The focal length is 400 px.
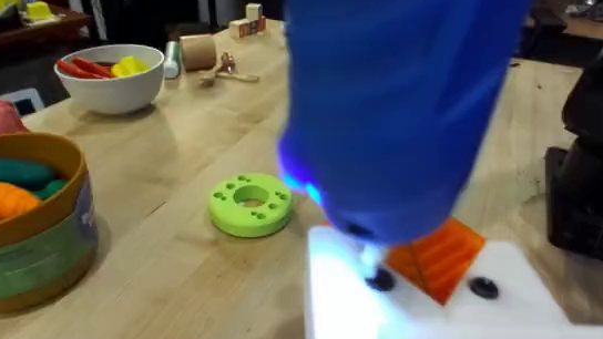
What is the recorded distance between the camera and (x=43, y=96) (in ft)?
8.596

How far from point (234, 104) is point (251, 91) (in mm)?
56

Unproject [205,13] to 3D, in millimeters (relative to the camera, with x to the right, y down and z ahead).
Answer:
(-623, -1009, 2627)

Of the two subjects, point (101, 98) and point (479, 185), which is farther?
point (101, 98)

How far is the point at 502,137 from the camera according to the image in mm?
586

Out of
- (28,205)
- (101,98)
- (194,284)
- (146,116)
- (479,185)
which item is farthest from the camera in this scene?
(146,116)

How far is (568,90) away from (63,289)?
0.826 metres

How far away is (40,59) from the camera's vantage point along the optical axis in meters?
3.180

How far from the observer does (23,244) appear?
0.920 ft

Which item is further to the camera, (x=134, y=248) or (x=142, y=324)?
(x=134, y=248)

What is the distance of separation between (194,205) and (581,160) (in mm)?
404

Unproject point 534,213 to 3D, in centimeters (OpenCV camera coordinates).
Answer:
(25.5, 4.8, 44.8)

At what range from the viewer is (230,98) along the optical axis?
0.667 m

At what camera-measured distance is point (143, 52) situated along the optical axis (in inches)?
25.44

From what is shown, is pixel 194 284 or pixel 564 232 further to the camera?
pixel 564 232

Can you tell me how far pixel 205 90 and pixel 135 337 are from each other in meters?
0.469

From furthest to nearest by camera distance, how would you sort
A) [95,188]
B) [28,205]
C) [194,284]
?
[95,188] > [194,284] > [28,205]

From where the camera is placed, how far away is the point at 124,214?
42.1 centimetres

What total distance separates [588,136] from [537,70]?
505 mm

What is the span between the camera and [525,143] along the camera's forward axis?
0.573 meters

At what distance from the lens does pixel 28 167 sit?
353 millimetres

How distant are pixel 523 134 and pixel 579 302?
306mm

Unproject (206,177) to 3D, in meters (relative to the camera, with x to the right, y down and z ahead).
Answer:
(-0.114, 0.010, 0.481)
